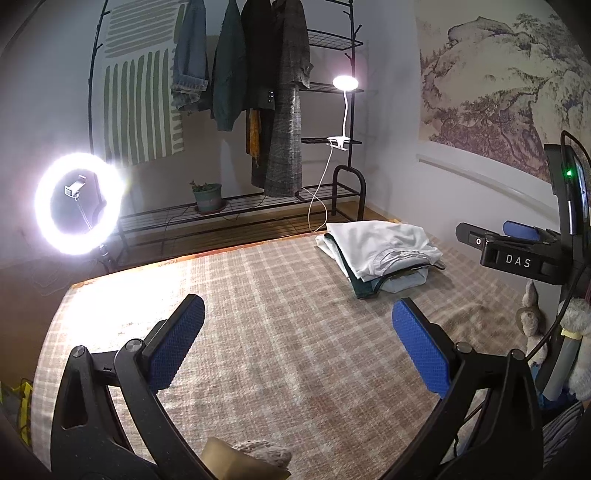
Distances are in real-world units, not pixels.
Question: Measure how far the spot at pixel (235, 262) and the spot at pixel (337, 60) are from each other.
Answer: 155 centimetres.

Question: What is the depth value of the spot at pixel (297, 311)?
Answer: 40 centimetres.

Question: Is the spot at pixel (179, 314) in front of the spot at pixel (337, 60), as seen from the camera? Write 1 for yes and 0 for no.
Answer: 1

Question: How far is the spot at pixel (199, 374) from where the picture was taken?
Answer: 27 centimetres.

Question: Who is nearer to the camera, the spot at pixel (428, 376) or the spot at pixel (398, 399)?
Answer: The spot at pixel (428, 376).

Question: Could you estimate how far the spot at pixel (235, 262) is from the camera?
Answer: 54 centimetres.

